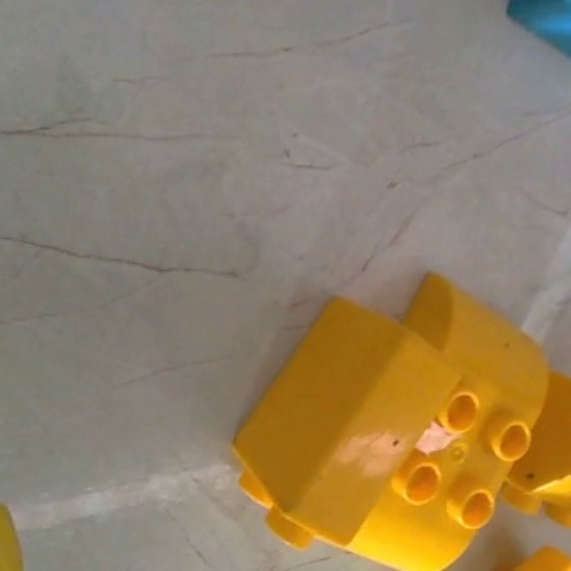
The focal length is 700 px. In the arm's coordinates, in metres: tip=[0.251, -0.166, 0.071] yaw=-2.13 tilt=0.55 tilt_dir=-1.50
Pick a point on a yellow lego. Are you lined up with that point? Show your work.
Yellow lego: pixel (366, 442)
Where the gripper would land: (214, 417)
Error right in the image ≈ 0.017 m
Error up in the image ≈ 0.003 m
Image right, in the arm's axes = (cos(yaw), sin(yaw)) = (cos(-2.13), sin(-2.13)) = (-0.531, -0.848)
Image up, in the arm's axes = (-sin(yaw), cos(yaw)) = (0.848, -0.531)
Move = error right × image right + error up × image up = 0.017 × (-0.531, -0.848) + 0.003 × (0.848, -0.531) = (-0.006, -0.016) m
New position = tip + move = (0.251, -0.166) + (-0.006, -0.016) = (0.245, -0.182) m
Length of the move = √((-0.006)² + (-0.016)²) = 0.017 m
Lined up (within 0.02 m)? 0.017 < 0.02, so yes
